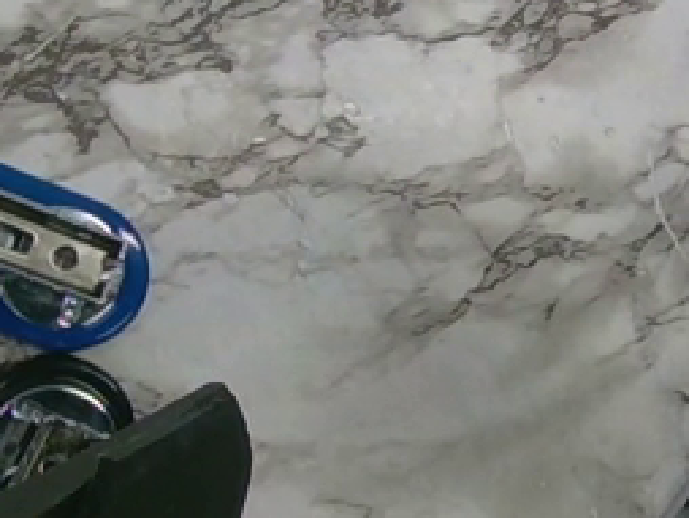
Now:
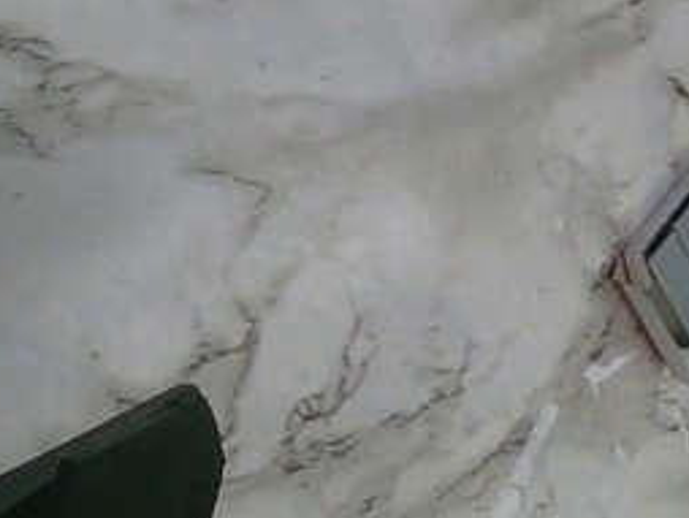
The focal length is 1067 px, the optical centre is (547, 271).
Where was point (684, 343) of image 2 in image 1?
out of view
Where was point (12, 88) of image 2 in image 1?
hidden
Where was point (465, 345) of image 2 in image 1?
out of view
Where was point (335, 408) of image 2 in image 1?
out of view
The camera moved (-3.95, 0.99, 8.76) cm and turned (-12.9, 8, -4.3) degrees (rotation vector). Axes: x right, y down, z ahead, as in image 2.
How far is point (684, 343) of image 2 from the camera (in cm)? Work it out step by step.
Match in image 1: out of view, so can't triangulate
Depth by eye ~ 29.0 cm
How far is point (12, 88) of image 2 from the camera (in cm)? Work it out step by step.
Match in image 1: hidden, so can't triangulate
Depth by eye ~ 17.2 cm
